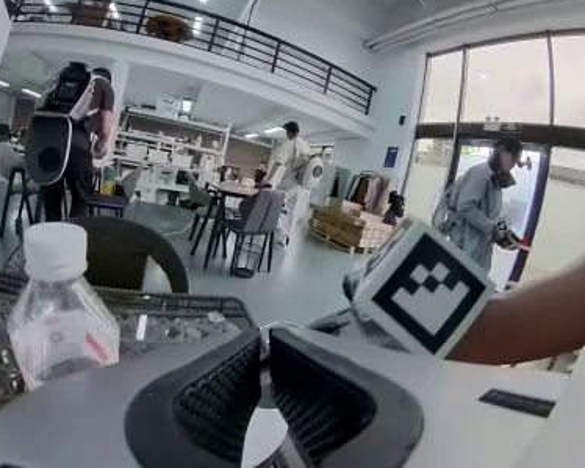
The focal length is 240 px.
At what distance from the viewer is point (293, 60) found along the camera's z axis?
12.824ft

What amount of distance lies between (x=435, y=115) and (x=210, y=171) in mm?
4373

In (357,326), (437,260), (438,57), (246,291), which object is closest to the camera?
(437,260)

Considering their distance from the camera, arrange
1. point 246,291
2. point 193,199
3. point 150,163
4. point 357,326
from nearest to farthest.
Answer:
point 357,326 < point 246,291 < point 193,199 < point 150,163

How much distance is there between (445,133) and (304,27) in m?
3.47

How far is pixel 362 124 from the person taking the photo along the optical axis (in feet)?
15.64

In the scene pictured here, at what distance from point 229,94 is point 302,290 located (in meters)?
3.91

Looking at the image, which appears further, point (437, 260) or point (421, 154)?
point (421, 154)

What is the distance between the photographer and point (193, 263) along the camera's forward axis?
192.3 centimetres

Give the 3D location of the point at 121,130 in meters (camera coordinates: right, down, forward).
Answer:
(-2.589, -1.571, 2.837)

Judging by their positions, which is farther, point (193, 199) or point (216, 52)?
point (216, 52)

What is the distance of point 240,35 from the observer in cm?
323.7

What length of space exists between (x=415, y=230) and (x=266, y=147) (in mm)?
7964

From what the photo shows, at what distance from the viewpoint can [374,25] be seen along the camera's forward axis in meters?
4.33

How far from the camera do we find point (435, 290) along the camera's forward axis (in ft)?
0.43

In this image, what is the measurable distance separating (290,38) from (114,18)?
3.27 meters

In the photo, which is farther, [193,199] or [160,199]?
[160,199]

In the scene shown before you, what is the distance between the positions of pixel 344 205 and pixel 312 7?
13.928 ft

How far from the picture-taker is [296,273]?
2.38 metres

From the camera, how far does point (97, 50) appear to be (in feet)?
7.00

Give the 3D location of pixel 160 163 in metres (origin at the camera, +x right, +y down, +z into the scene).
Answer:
(-2.055, -1.098, 3.235)

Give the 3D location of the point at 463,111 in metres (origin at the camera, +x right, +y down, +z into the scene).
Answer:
(3.110, -2.084, 3.492)

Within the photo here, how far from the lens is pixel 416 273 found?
13.6 centimetres
